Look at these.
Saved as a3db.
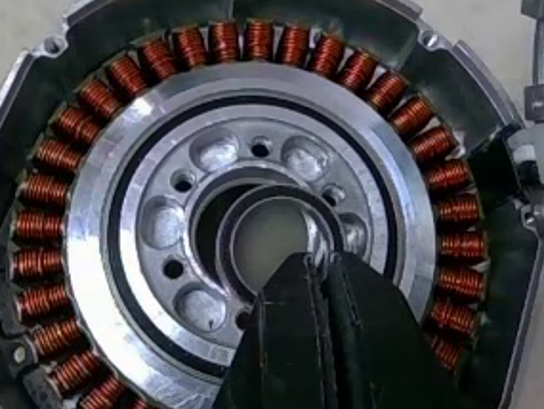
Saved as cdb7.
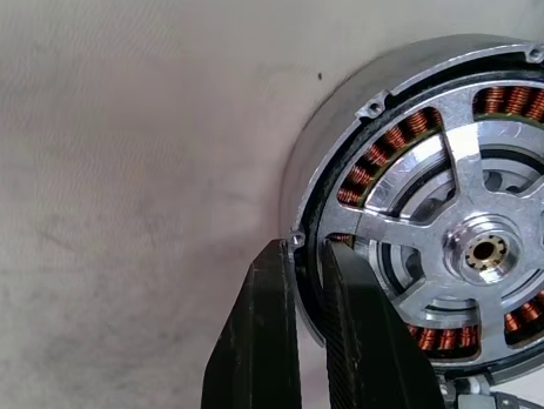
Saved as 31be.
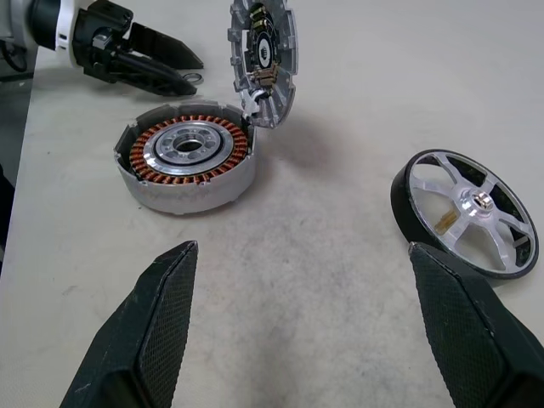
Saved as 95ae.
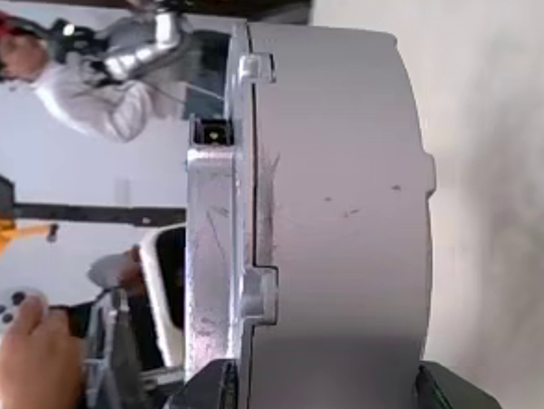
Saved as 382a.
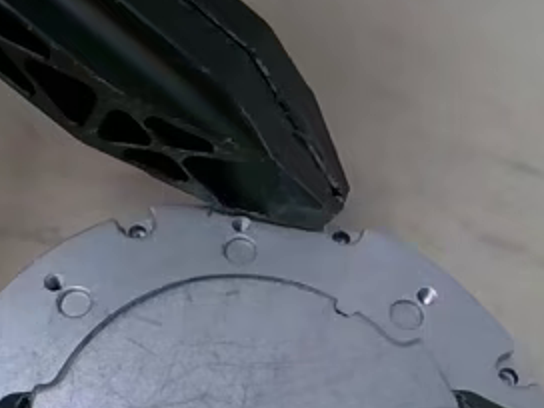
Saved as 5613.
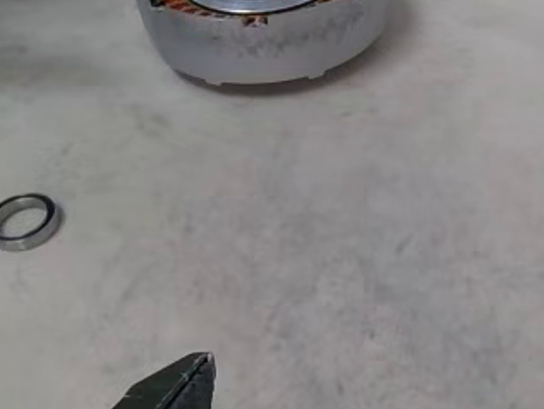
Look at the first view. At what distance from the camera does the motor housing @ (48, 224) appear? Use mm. About 113 millimetres
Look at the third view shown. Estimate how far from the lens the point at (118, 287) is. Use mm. About 151 millimetres
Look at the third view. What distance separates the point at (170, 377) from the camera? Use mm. About 76 millimetres
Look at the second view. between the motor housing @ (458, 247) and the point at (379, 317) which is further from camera The motor housing @ (458, 247)
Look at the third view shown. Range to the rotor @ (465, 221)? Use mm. About 152 millimetres
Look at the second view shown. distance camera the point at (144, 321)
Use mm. About 121 millimetres
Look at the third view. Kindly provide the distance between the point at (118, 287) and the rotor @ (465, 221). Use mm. About 159 millimetres
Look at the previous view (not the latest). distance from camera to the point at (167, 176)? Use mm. About 124 millimetres
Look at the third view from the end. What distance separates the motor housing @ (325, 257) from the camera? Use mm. About 94 millimetres
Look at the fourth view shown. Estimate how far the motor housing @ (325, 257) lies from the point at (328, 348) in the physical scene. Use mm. About 12 millimetres
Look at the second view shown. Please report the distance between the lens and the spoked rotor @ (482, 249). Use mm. About 110 millimetres
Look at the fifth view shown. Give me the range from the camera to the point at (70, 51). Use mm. About 107 millimetres
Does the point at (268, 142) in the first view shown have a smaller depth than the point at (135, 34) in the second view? No
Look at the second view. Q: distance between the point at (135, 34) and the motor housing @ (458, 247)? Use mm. About 83 millimetres
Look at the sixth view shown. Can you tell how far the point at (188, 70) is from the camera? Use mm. About 219 millimetres
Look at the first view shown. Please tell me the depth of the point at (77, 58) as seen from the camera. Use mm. About 119 millimetres
